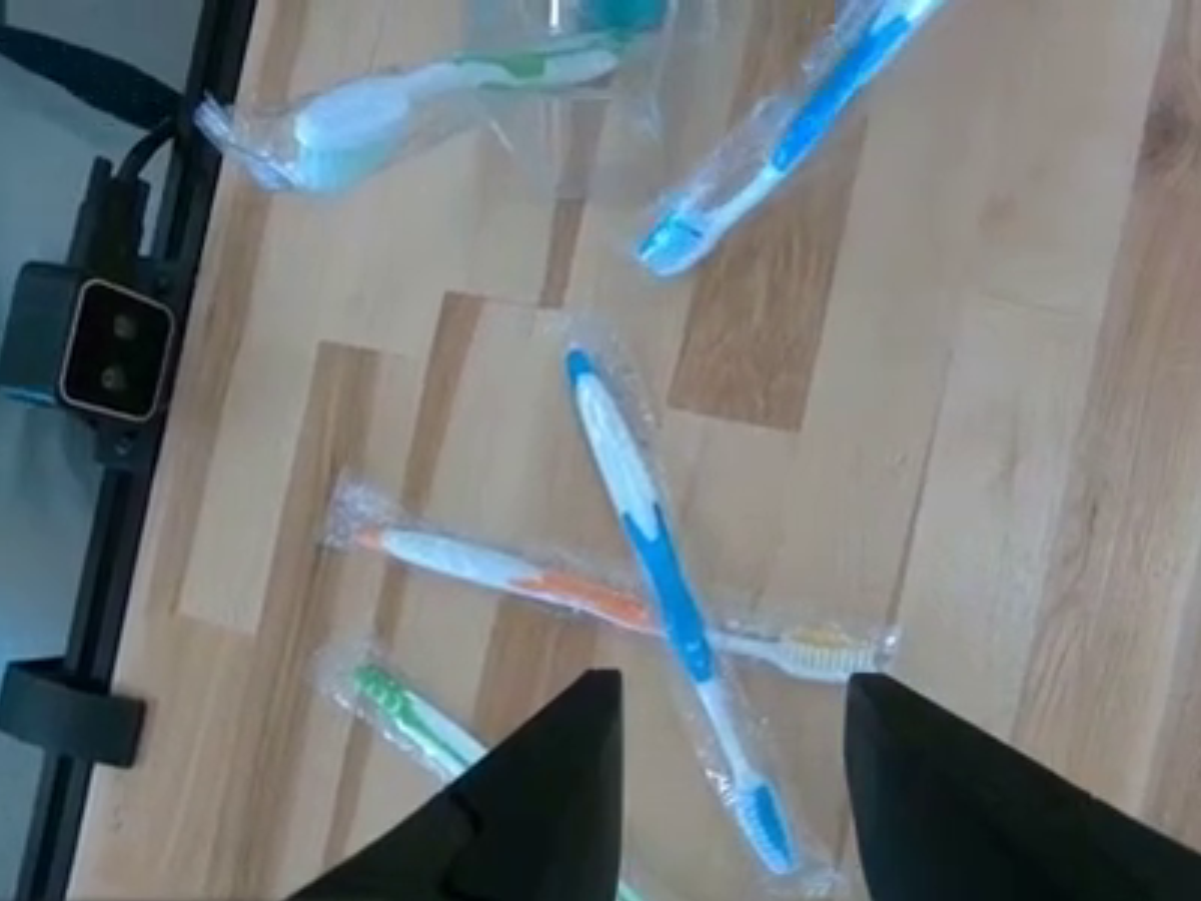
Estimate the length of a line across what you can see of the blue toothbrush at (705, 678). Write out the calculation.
True size ≈ 19.2 cm
Edge pixels: (574, 348), (783, 873)
Size in pixels = √((783 − 574)² + (873 − 348)²) = 565 px
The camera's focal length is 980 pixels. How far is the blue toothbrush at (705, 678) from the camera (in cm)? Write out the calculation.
Depth = focal length × true size ÷ size in pixels = 980 × 19.2 ÷ 565 = 33.3 cm
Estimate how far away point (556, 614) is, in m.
0.339
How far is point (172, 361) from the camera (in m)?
0.361
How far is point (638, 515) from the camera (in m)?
0.323
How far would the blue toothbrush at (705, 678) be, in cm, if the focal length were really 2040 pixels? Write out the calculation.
Depth = focal length × true size ÷ size in pixels = 2040 × 19.2 ÷ 565 = 69.3 cm
